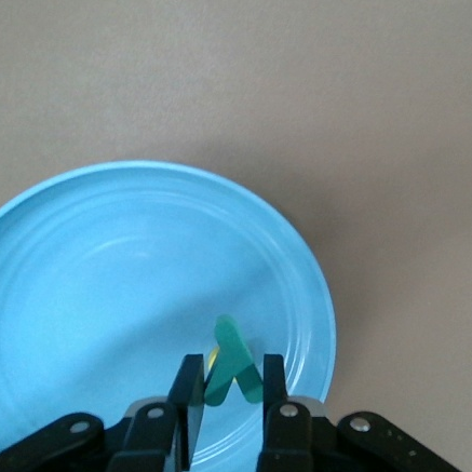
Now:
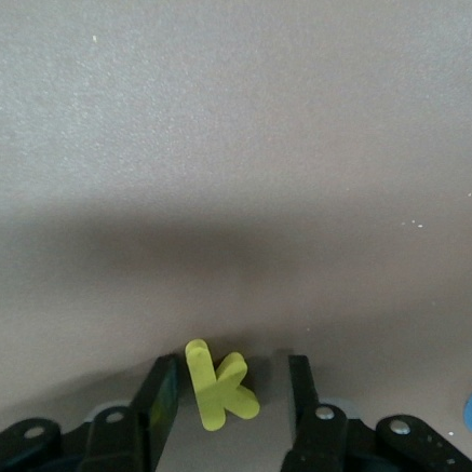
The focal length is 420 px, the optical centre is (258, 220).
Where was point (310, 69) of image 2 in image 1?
out of view
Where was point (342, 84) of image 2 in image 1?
out of view
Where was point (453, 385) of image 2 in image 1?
out of view
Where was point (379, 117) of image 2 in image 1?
out of view
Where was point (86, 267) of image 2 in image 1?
out of view
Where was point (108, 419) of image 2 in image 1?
on the gripper
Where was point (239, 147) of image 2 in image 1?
out of view
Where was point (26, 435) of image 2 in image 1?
on the gripper
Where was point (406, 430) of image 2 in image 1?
on the gripper
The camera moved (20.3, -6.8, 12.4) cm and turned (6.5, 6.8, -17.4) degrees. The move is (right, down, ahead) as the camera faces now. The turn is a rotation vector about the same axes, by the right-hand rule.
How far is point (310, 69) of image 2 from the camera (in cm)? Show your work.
Match in image 1: out of view, so can't triangulate
Depth by eye ≈ 15.6 cm
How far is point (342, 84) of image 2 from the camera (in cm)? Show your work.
Match in image 1: out of view, so can't triangulate
Depth by eye ≈ 15.9 cm
